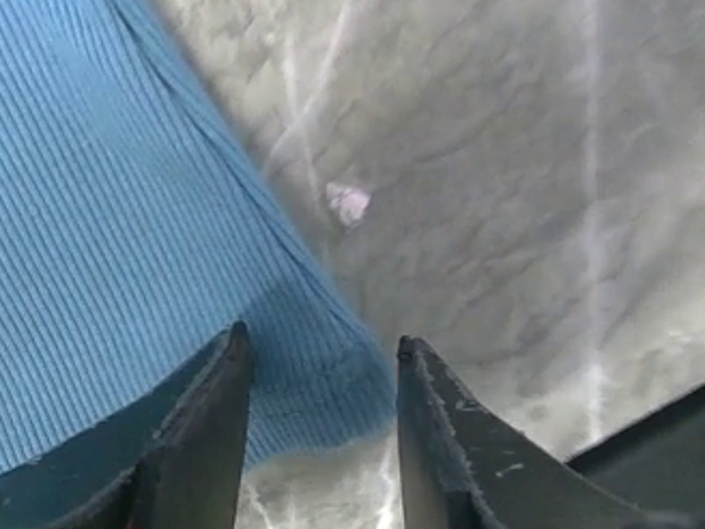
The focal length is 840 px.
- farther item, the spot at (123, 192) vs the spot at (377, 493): spot at (377, 493)
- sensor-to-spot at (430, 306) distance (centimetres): 16.1
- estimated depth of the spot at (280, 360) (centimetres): 15.8
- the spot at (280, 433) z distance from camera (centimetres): 16.4
